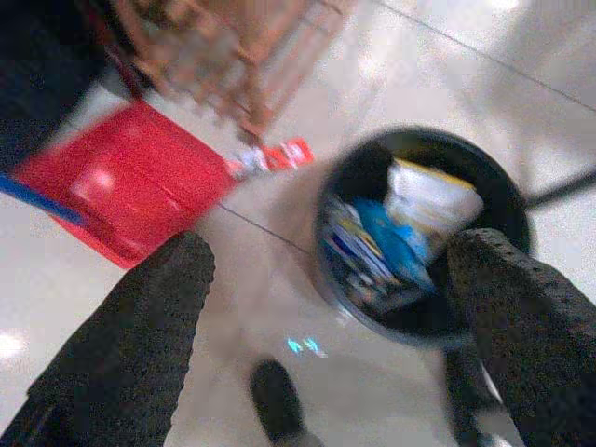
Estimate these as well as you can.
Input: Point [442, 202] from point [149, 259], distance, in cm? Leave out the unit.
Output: 47.3
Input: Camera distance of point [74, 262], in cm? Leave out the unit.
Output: 62.7
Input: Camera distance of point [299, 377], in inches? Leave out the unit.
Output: 24.5
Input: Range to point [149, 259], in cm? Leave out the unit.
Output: 8.3
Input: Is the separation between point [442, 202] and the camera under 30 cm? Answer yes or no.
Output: no
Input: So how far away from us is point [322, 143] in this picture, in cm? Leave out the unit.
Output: 70.7
